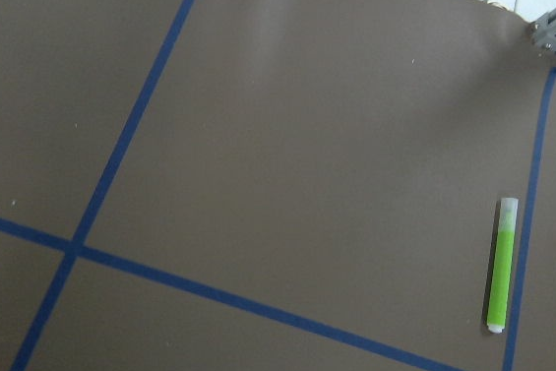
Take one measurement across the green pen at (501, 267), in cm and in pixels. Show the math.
Physical size ~ 13.4 cm
Opposite edges: (494, 333), (509, 198)
Apparent size = sqrt((509 - 494)**2 + (333 - 198)**2) = 136 px
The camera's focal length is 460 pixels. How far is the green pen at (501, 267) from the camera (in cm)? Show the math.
Distance = focal length * physical size / apparent size = 460 * 13.4 / 136 = 45.3 cm
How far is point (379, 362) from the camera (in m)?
0.404
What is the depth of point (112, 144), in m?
0.400
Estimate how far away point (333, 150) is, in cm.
44.3
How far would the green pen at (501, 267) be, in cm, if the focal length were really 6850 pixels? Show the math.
Distance = focal length * physical size / apparent size = 6850 * 13.4 / 136 = 674.9 cm
